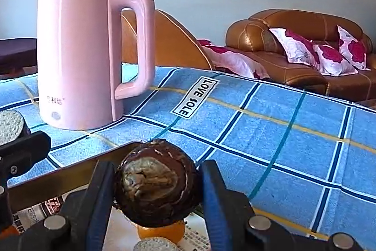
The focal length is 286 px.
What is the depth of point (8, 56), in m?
1.61
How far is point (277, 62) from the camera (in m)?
2.00
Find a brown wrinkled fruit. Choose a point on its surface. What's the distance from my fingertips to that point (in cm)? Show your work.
Where the fingertips would meet: at (156, 172), depth ~ 12.9 cm
Brown wrinkled fruit: at (158, 183), depth ~ 10.7 cm
Forward = object depth - fingertip depth = 10.7 - 12.9 = -2.2 cm
Right of the fingertips ~ 0.1 cm
Down from the fingertips ~ -0.2 cm
Straight-line distance = sqrt(forward**2 + right**2 + down**2) = sqrt((-2.2)**2 + 0.1**2 + (-0.2)**2) = 2.2 cm
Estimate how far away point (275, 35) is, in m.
2.23
